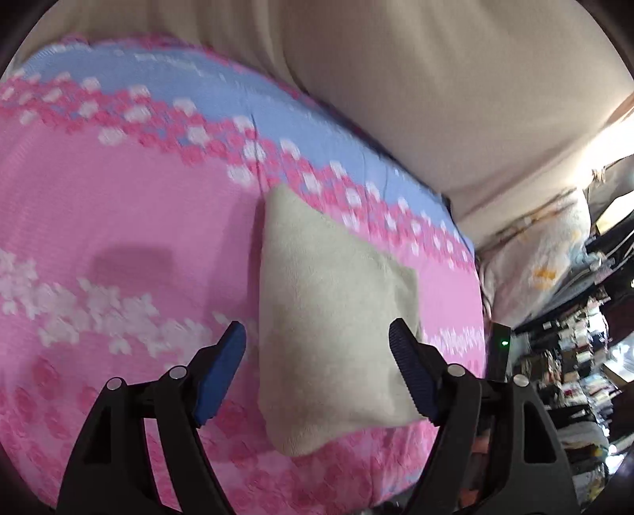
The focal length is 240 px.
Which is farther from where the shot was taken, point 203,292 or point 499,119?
point 499,119

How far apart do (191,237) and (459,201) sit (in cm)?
71.4

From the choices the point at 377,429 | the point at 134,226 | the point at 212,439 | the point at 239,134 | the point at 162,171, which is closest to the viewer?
the point at 212,439

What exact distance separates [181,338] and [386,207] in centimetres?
44.4

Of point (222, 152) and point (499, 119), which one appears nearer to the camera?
point (222, 152)

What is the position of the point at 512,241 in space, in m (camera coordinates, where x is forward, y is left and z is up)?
(0.636, -0.680, 0.062)

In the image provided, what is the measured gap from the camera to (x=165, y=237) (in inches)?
8.17

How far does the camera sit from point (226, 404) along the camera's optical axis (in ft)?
0.602

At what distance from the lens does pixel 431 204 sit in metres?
0.630

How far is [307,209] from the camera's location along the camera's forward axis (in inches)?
11.15

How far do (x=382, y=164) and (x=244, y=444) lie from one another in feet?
1.969

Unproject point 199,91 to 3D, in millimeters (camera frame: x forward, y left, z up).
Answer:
(306, 199, 286)

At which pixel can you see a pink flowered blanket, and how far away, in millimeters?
(119,222), 179 millimeters

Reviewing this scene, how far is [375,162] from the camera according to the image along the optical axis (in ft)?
1.747

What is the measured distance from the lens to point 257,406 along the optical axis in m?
0.197

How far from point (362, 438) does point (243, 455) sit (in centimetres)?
15.8

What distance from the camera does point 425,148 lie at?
19.75 inches

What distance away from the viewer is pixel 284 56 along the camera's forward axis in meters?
0.386
